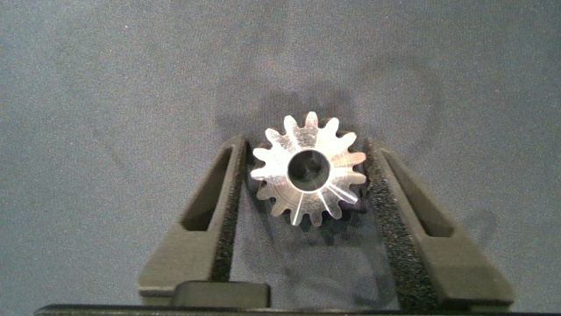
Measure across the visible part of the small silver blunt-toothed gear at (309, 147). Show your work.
True span ≈ 3.6 cm
Opposite edges: (307, 213), (311, 111)
Span in pixels = √((311 − 307)² + (213 − 111)²) = 102 px
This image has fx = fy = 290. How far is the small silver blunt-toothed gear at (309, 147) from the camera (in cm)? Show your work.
Distance from the camera = focal length × true span ÷ span in pixels = 290 × 3.6 ÷ 102 = 10.2 cm
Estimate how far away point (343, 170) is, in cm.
10.1
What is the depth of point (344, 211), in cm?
13.2
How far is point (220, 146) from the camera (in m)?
0.128
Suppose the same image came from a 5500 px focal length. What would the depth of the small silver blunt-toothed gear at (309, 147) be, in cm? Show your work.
Distance from the camera = focal length × true span ÷ span in pixels = 5500 × 3.6 ÷ 102 = 194.1 cm
